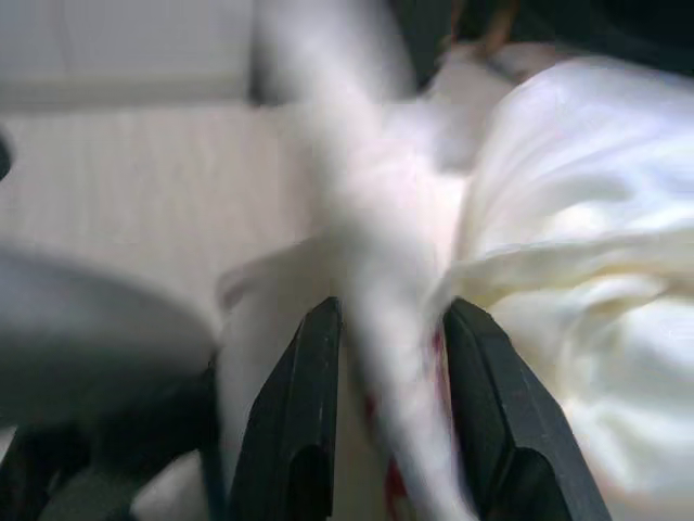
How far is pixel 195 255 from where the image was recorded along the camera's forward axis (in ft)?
2.679

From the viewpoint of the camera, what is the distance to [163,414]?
0.604 feet

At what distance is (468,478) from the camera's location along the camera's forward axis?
7.1cm

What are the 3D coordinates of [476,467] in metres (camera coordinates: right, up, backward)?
(0.020, -0.034, -0.070)

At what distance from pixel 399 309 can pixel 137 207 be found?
0.897 m

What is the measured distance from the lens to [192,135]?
1058 mm

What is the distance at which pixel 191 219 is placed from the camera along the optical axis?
0.867 m

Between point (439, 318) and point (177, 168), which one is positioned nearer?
point (439, 318)

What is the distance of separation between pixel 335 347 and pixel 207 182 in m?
0.923

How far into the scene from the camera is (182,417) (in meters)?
0.192

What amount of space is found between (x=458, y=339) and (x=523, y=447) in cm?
2.2

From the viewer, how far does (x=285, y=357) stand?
0.260 ft

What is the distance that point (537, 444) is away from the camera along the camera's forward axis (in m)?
0.065

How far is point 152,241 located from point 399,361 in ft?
2.740

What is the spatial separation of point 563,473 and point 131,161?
1050 millimetres

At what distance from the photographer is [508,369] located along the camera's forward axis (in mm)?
78

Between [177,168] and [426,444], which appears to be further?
[177,168]

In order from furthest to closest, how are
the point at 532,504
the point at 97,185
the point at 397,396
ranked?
the point at 97,185, the point at 397,396, the point at 532,504

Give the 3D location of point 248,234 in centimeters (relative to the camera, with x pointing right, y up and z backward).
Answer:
(-19.5, 3.3, -85.8)

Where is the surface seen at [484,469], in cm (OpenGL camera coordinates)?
(2.1, -3.4, -6.8)

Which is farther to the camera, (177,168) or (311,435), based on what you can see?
(177,168)

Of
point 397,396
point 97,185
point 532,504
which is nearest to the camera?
point 532,504
